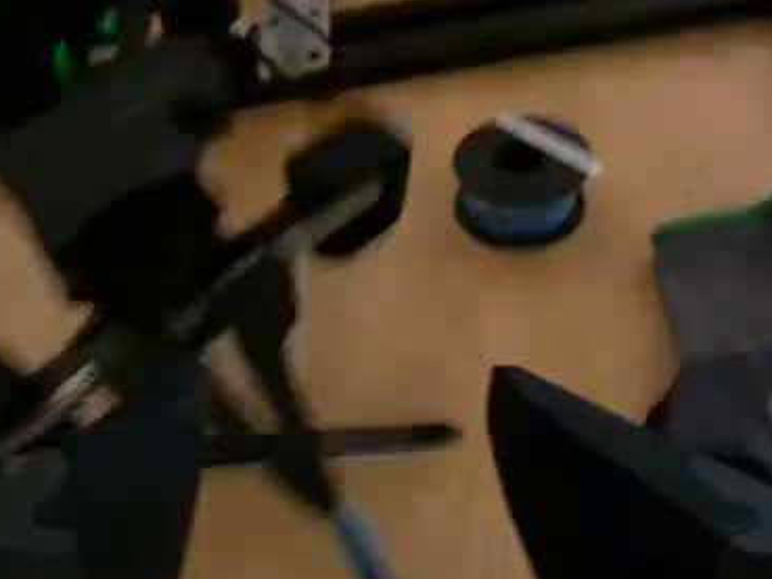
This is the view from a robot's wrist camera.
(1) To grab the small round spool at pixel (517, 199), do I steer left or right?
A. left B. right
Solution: B
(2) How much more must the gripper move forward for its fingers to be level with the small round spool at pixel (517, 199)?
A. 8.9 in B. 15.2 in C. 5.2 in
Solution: A
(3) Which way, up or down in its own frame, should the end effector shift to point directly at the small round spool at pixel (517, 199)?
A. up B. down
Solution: B
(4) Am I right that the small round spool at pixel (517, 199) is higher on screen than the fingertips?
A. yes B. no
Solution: A
